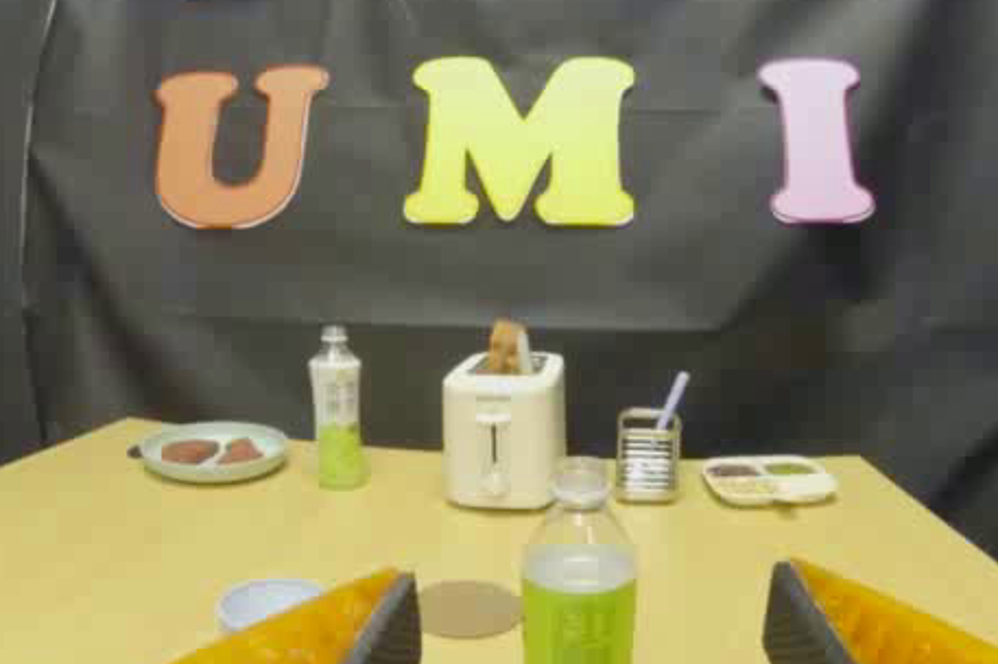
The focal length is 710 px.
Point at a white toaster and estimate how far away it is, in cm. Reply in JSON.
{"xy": [503, 429], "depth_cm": 75.2}
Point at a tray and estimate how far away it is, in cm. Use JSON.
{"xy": [769, 481], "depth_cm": 80.8}
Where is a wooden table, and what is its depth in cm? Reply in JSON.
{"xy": [57, 566], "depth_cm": 43.7}
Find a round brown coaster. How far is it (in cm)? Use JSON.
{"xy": [468, 610], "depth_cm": 50.5}
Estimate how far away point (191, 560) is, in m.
0.521
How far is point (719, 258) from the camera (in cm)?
105.5
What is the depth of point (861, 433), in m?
1.045
